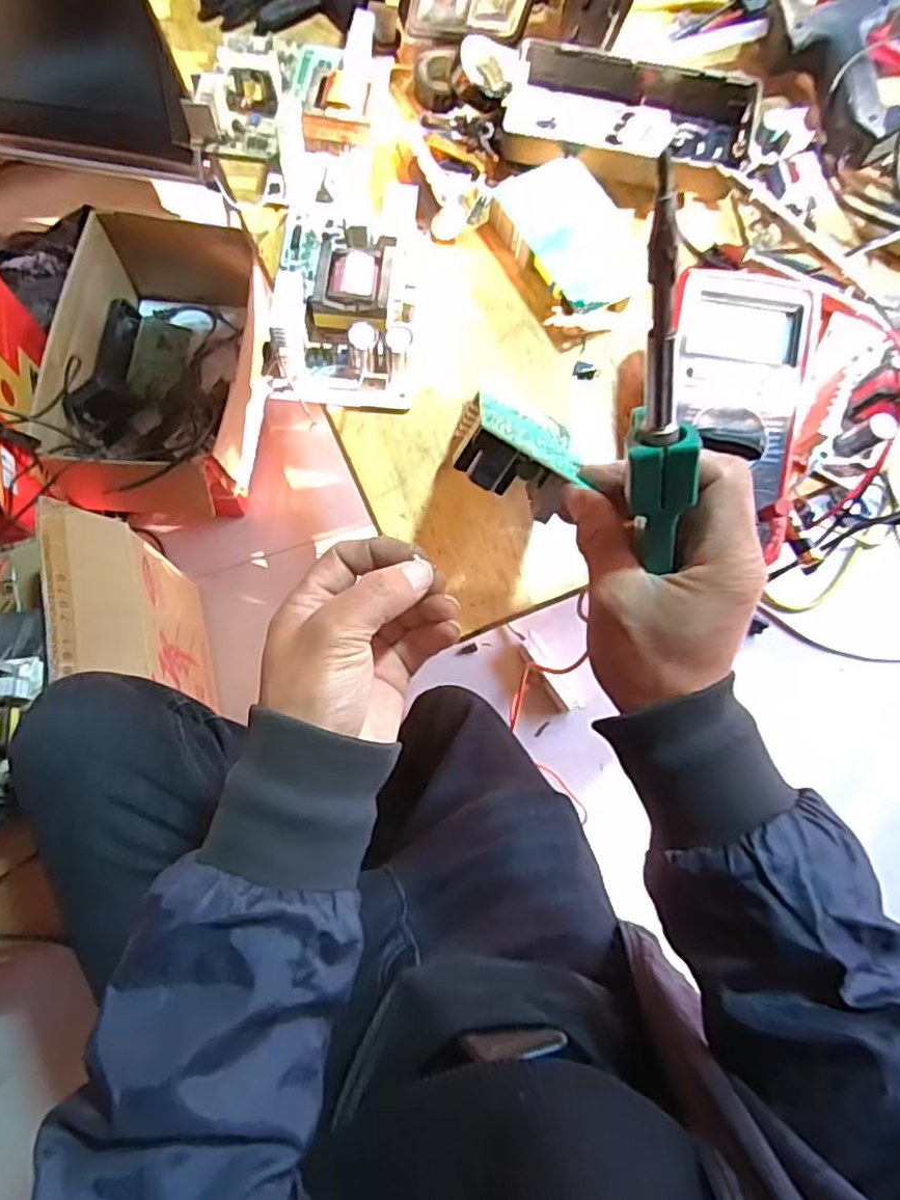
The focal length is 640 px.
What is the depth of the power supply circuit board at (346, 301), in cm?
45.5
